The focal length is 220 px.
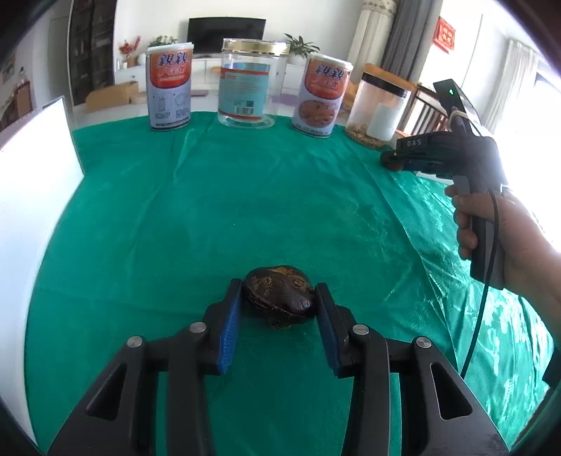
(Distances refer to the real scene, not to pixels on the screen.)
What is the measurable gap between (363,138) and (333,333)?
0.32 m

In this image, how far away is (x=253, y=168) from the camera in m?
0.21

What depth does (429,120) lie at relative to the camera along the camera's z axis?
59.07 inches

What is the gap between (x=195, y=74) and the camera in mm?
1773

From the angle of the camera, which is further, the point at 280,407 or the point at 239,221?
the point at 239,221

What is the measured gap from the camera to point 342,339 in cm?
7.1

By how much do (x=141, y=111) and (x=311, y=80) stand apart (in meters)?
2.04

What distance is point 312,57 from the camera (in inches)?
8.34

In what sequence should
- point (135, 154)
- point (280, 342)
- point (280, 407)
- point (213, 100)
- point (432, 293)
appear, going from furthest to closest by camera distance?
point (213, 100)
point (135, 154)
point (432, 293)
point (280, 342)
point (280, 407)

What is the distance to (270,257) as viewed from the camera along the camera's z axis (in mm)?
147

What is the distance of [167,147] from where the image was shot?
0.702 ft

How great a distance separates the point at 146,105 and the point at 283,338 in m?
2.39

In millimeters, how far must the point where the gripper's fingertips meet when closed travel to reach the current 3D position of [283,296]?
30

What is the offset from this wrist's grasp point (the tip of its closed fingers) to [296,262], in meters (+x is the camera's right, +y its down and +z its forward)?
(0.013, -0.015, 0.018)

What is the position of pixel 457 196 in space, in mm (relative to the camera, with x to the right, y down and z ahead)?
(183, -37, 162)

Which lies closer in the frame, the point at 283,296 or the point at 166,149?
the point at 283,296

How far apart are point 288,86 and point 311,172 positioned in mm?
2461

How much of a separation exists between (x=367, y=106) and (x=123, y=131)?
371 mm

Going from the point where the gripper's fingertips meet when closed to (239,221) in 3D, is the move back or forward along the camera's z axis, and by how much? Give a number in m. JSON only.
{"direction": "forward", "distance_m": 0.032}

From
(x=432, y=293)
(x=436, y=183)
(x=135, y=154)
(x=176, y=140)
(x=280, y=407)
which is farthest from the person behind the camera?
(x=436, y=183)

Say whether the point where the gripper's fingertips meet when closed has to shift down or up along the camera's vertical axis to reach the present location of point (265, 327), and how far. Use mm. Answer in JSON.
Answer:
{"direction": "down", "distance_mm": 19}

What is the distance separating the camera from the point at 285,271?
0.385ft

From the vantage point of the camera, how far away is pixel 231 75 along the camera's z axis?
0.21 m

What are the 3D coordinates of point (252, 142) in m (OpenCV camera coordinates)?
(-0.031, -0.109, 0.246)

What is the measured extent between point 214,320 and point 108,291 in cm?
8.8

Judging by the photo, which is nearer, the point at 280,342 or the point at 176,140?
the point at 280,342

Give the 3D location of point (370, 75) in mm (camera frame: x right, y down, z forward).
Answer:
(141, -240, 243)
